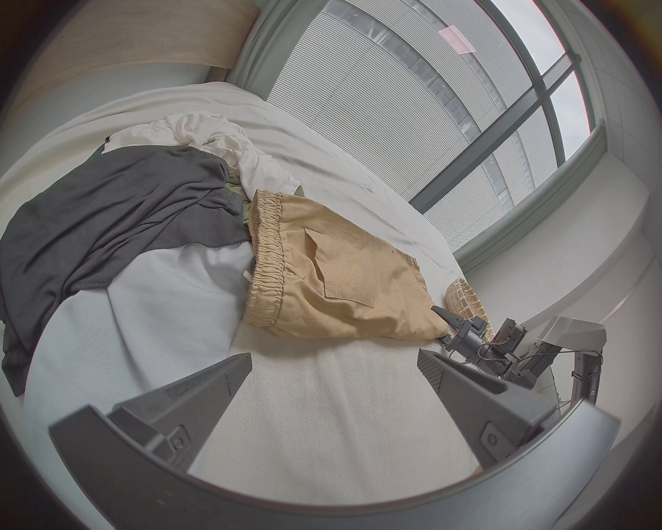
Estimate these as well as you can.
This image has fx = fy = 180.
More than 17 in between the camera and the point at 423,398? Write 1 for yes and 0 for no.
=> 0
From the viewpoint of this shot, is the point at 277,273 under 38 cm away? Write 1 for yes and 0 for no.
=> 1
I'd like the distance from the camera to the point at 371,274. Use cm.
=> 29.6 cm.
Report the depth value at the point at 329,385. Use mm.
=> 185 mm.
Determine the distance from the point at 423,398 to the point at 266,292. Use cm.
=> 33.0 cm.
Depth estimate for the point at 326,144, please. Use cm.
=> 78.3 cm.
